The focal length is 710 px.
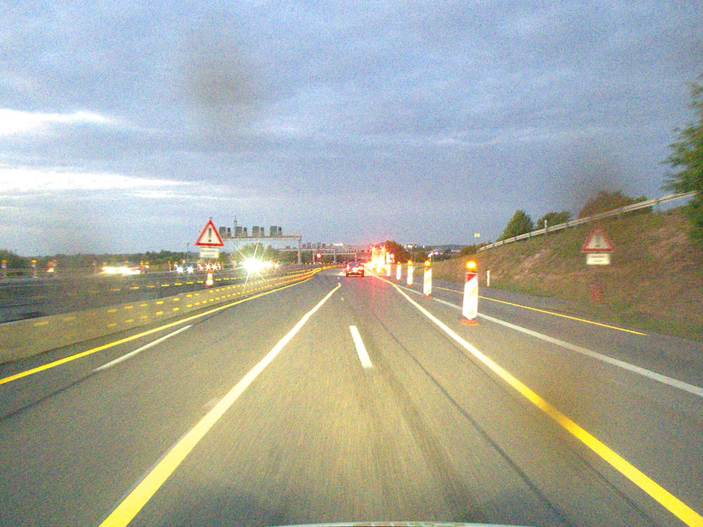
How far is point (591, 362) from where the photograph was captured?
10751 millimetres

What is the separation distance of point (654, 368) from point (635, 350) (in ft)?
6.61

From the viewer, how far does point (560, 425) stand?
6575 millimetres

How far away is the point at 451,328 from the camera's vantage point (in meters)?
16.1

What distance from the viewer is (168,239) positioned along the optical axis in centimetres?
2728

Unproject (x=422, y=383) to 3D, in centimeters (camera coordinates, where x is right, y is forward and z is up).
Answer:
(88, 884, -143)

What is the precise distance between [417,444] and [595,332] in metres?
10.8

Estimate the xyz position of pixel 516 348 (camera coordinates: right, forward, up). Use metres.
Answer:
(2.92, 12.52, -1.44)

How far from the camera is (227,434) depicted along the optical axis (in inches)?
248

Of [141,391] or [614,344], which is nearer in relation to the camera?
[141,391]

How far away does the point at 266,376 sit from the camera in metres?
9.33

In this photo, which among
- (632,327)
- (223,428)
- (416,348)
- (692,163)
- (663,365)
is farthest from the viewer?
(692,163)

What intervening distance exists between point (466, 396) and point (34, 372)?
18.7 feet

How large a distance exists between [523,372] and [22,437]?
249 inches

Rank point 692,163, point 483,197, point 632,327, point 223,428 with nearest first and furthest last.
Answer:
point 223,428 → point 632,327 → point 483,197 → point 692,163

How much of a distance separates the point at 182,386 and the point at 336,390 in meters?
1.86

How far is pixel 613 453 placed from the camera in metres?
5.62

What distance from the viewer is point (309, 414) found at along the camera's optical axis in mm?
7002

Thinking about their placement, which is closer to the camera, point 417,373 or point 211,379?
point 211,379

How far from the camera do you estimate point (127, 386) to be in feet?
28.0

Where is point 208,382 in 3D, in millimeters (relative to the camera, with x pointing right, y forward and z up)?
(-1773, 8873, -1413)

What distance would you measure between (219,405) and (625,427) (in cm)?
404

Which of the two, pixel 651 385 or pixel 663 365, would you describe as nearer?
pixel 651 385
